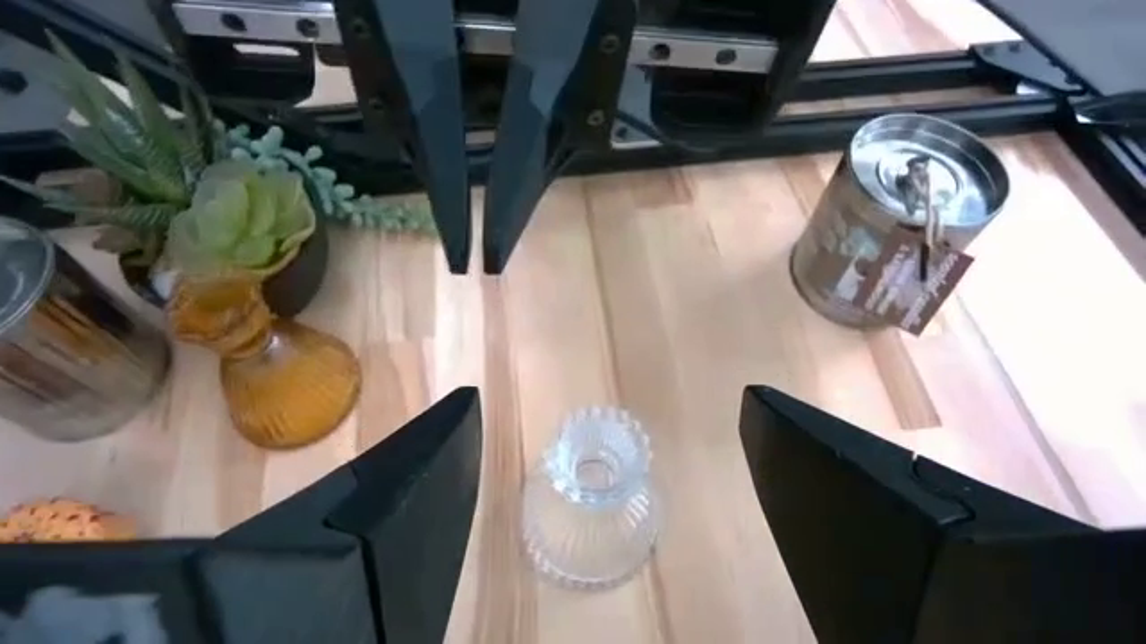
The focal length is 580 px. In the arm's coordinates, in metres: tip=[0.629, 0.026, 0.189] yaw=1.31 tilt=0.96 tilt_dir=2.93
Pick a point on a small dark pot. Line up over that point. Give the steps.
Small dark pot: at (294, 269)
Going straight down, the gripper lands at: (620, 596)
Gap right in the picture ≈ -0.162 m
Gap up in the picture ≈ 0.147 m
Picture right, in the arm's axes = (cos(yaw), sin(yaw)) = (cos(1.31), sin(1.31)) = (0.258, 0.966)
Picture up, in the arm's axes = (-sin(yaw), cos(yaw)) = (-0.966, 0.258)
Move = gap right × picture right + gap up × picture up = -0.162 × (0.258, 0.966) + 0.147 × (-0.966, 0.258) = (-0.184, -0.119) m
Target = tip + move = (0.629, 0.026) + (-0.184, -0.119) = (0.445, -0.093) m
Length of the move = √((-0.184)² + (-0.119)²) = 0.219 m
Lined up before the move (within 0.02 m)? 0.219 ≥ 0.02, so no
